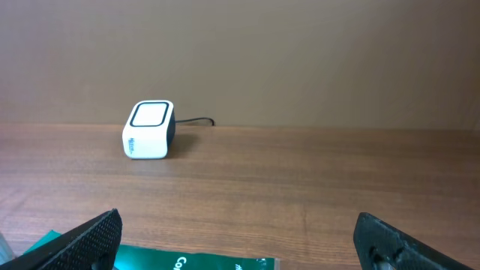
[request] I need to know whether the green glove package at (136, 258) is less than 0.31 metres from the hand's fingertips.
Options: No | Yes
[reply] Yes
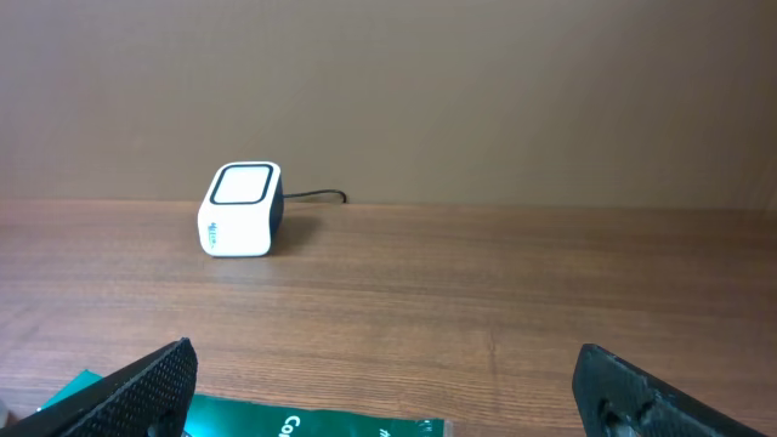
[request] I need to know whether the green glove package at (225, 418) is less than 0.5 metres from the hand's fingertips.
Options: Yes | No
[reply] Yes
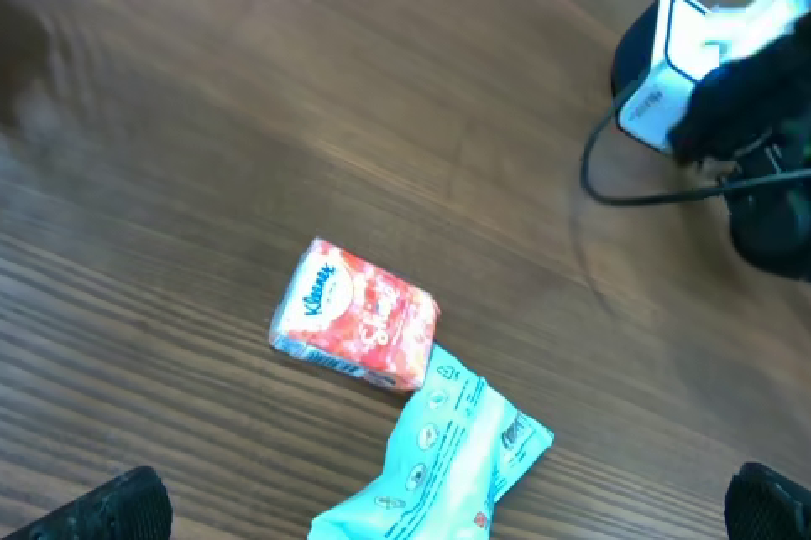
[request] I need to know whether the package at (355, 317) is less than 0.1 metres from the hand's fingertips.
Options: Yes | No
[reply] No
